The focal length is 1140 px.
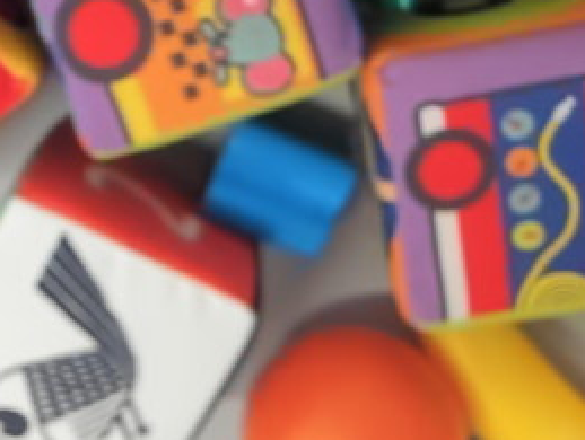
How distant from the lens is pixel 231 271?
337 millimetres

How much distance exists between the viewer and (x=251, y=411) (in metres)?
0.375

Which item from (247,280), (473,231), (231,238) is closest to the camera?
(473,231)

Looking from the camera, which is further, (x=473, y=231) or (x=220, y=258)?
(x=220, y=258)

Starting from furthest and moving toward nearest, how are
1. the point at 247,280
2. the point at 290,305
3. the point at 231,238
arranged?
1. the point at 290,305
2. the point at 231,238
3. the point at 247,280

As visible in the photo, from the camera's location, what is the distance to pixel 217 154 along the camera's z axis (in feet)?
1.259

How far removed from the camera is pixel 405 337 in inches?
15.97

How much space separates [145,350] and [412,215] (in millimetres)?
84

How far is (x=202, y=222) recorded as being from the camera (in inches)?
14.18

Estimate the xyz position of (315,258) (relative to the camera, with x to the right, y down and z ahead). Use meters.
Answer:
(0.008, 0.013, 0.396)

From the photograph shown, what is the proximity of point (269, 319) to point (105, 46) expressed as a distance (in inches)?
5.58

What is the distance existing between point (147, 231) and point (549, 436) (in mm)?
152

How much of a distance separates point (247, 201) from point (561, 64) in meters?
0.104

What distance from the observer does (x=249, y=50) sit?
0.293 m

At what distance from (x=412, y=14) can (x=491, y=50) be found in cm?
4.0

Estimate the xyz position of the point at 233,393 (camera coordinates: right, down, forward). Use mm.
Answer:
(-21, 63, 411)

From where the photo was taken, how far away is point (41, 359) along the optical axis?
1.063 ft

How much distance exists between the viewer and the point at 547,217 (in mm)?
316

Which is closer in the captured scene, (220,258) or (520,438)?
(220,258)

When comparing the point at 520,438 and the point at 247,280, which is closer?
the point at 247,280

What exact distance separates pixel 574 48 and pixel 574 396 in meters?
0.134

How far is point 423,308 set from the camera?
12.64 inches

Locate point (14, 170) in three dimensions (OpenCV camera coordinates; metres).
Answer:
(-0.094, -0.017, 0.383)
